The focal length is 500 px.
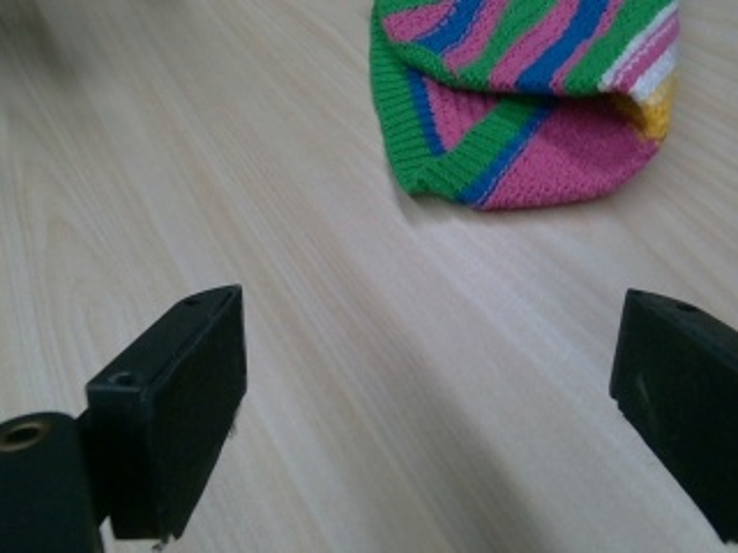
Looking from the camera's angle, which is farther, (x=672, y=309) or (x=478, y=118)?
(x=478, y=118)

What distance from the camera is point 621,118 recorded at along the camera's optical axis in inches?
7.44

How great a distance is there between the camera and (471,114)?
0.21 metres

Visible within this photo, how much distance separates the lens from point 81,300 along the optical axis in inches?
8.00

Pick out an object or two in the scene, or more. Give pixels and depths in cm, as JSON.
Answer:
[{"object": "cloth", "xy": [538, 97], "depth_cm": 20.1}]

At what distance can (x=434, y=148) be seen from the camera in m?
0.20

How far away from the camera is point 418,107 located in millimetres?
215

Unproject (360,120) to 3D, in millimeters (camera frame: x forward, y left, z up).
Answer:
(224, 3, 70)

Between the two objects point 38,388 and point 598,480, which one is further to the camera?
point 38,388

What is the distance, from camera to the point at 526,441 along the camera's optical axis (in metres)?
0.15

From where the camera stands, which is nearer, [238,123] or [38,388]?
[38,388]

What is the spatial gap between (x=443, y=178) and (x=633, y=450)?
0.368 feet

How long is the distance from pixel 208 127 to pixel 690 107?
0.21 meters

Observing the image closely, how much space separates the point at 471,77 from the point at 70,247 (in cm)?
18.4

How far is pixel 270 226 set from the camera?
0.673 feet

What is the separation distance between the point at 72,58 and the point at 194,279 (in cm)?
17.3

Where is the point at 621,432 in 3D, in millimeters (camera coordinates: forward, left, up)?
(150, -77, -47)

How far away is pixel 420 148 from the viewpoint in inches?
8.01
